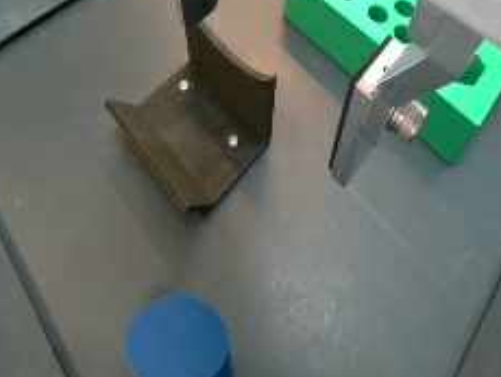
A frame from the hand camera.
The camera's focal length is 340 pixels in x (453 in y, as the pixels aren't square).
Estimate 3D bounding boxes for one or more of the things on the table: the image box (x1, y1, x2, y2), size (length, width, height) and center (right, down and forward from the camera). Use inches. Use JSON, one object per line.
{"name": "black metal bracket", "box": [107, 24, 277, 211], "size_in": [4.7, 4.2, 2.4], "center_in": [-2.2, -2.4, 12.4]}

